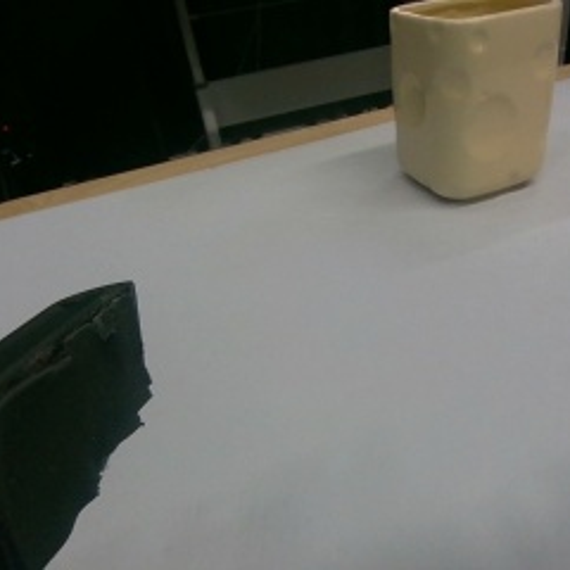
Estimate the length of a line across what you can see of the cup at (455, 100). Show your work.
Real size ~ 9.9 cm
Edges: (393, 100), (552, 100)
Apparent size = 552 - 393 = 159 px
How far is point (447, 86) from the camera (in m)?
0.294
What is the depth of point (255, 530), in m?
0.171
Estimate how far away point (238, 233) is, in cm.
33.7
